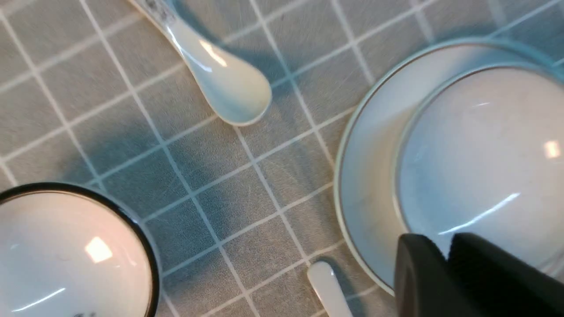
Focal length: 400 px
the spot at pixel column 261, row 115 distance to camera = 10 in.
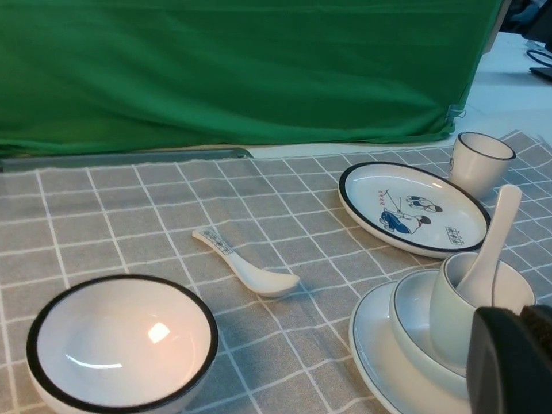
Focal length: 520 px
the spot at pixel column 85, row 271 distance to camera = 18 in.
